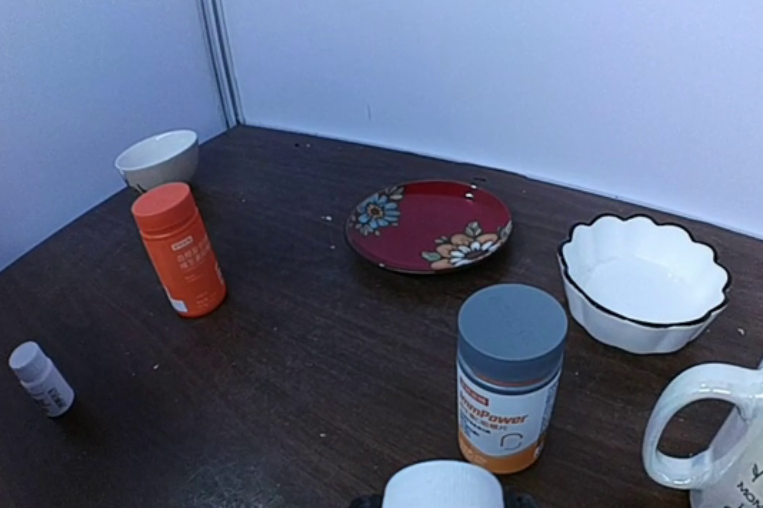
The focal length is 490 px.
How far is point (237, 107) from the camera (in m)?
0.802
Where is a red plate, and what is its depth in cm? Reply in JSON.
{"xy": [423, 226], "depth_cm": 47.2}
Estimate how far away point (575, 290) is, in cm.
33.5
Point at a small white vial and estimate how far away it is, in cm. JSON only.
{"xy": [36, 371], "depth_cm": 26.9}
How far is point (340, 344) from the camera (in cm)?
35.8
